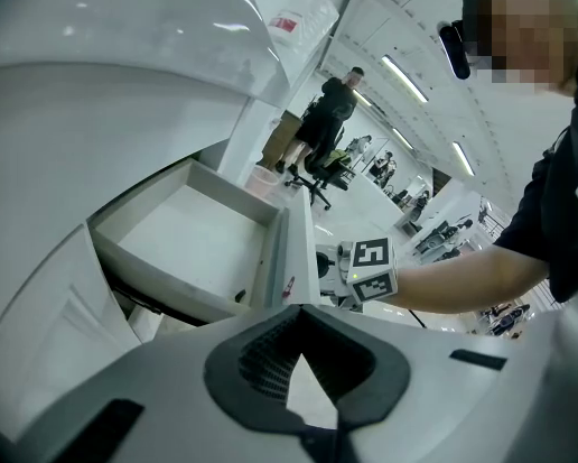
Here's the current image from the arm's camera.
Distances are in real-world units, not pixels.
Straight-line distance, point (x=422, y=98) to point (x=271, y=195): 3.53 metres.
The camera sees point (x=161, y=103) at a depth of 0.09 metres.
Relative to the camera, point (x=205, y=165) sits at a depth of 0.34 metres.
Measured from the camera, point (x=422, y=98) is 2.16 metres away.
